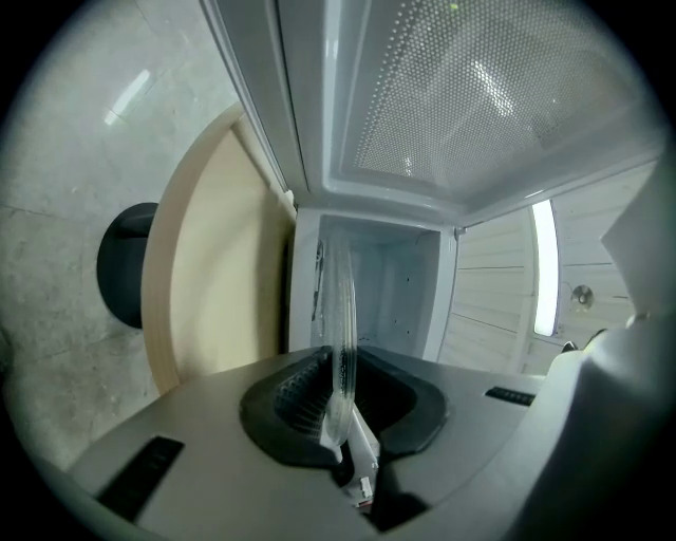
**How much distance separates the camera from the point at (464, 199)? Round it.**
13cm

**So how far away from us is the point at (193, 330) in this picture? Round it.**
6cm

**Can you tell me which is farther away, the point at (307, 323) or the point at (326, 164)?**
the point at (307, 323)

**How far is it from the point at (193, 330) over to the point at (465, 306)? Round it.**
309cm

